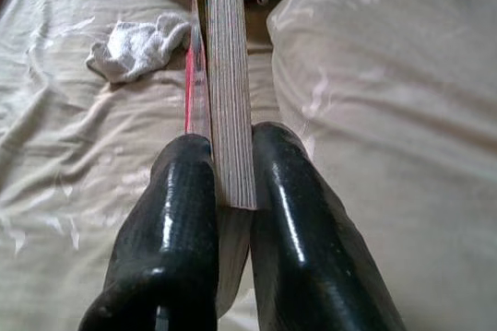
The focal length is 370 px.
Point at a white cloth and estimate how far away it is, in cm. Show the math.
Pixel: (136, 48)
Edges: (103, 77), (175, 13)
Size in pixels = sqrt((175 - 103)^2 + (77 - 13)^2) = 96 px
Physical size ≈ 16.1 cm
Depth = focal length * physical size / size in pixels = 370 * 16.1 / 96 = 62.1 cm
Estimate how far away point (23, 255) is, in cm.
36.4
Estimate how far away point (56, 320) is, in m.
0.318
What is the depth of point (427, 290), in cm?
22.4
